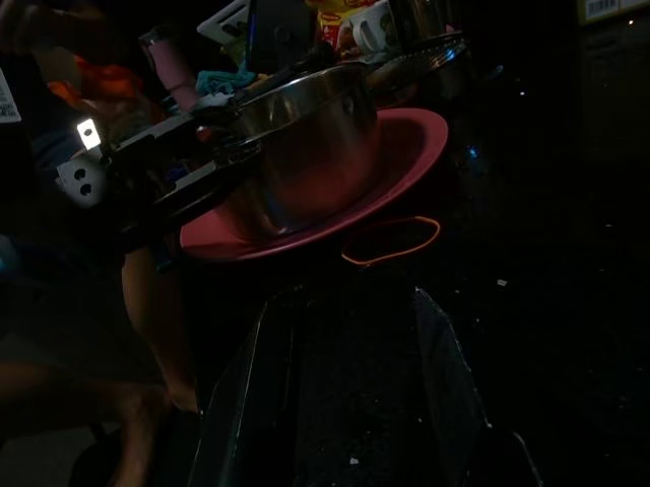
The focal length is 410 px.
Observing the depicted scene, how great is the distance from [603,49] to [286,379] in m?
0.438

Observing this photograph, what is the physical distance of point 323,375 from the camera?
17.0 centimetres

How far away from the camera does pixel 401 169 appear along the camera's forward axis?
282mm

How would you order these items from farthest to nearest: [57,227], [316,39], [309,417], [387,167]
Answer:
[316,39] → [387,167] → [57,227] → [309,417]

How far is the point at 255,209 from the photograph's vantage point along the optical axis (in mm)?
262

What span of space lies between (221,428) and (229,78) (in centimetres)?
88.4

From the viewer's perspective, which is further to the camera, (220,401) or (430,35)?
(430,35)

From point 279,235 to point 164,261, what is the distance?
78 millimetres

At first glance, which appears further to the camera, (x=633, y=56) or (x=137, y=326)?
(x=137, y=326)

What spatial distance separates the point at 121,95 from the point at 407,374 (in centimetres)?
98.8

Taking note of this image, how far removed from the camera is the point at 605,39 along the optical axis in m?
0.383

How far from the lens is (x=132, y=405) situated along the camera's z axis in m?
0.813

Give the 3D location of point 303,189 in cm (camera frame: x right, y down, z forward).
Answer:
(-1.2, -3.2, 25.7)

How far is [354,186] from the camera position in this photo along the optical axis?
271 mm

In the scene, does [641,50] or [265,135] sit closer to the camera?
[265,135]

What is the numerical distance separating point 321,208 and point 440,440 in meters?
0.196

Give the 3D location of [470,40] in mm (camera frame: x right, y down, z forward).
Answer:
(154, -208, 426)

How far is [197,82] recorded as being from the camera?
34.46 inches

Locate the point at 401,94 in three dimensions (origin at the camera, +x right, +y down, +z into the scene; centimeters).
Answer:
(7.8, -14.3, 40.5)

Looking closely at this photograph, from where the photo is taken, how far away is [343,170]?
0.263 metres

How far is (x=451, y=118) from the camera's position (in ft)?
1.200

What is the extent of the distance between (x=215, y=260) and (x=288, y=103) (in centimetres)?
16.1

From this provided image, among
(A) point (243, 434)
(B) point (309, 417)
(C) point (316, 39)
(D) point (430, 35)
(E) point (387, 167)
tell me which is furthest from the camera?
(C) point (316, 39)
